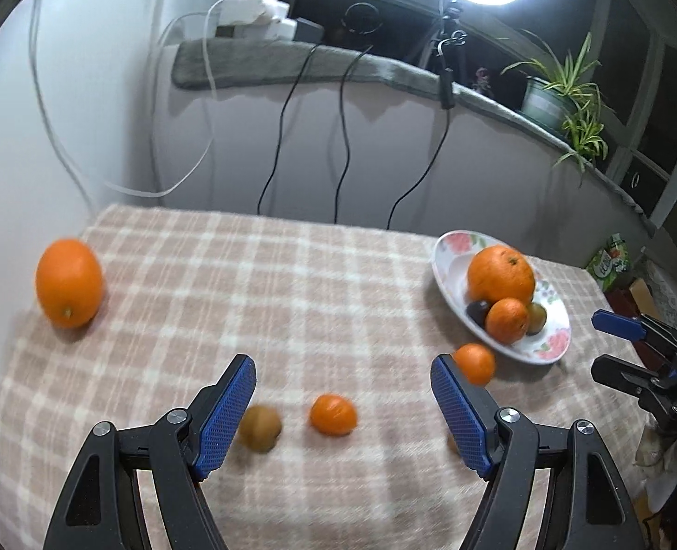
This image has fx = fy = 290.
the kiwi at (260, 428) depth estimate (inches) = 5
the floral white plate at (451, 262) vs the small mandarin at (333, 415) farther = floral white plate
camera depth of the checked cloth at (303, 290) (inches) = 9
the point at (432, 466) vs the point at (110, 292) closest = point at (432, 466)
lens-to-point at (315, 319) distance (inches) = 9
